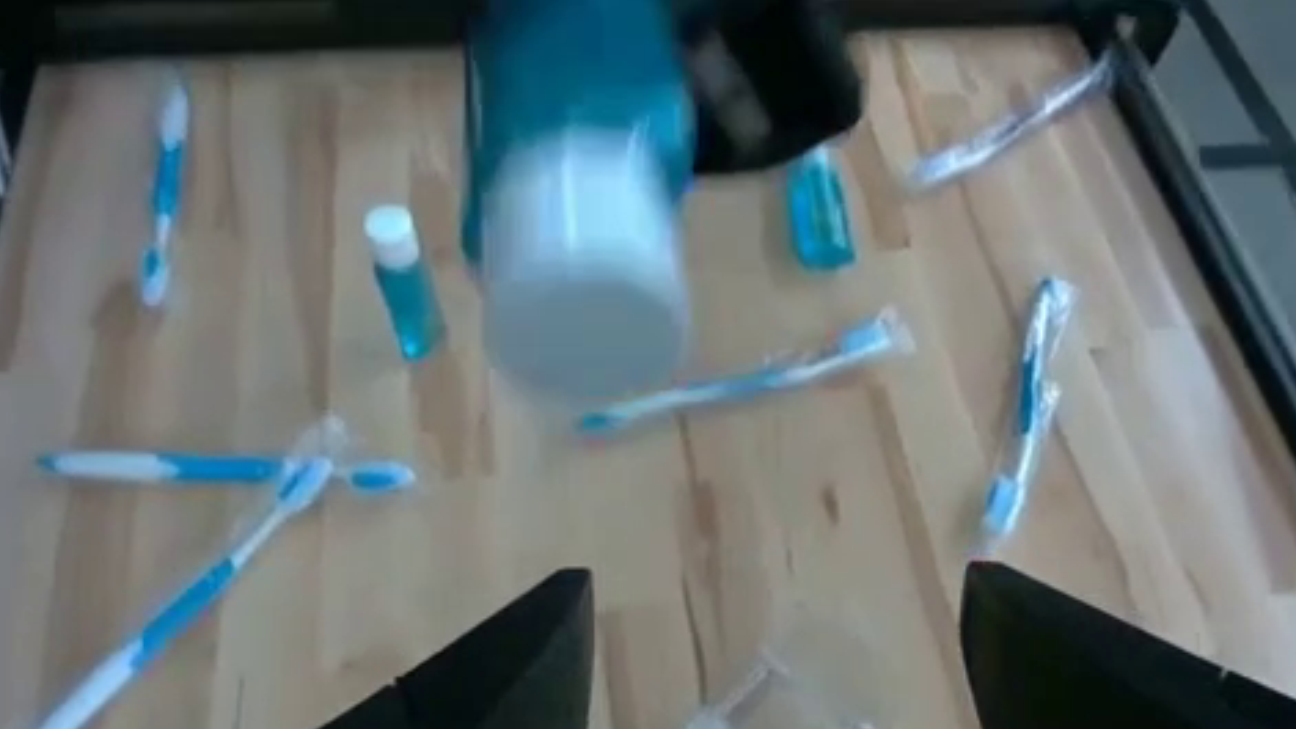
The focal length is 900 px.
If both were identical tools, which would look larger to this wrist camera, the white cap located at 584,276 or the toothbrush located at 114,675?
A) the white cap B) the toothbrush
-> A
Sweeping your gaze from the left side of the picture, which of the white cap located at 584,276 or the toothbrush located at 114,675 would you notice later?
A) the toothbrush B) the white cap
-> B
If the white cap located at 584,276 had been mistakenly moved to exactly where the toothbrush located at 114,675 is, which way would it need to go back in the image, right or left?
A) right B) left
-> A
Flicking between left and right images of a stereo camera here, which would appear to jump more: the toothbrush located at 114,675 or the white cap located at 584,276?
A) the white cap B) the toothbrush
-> A
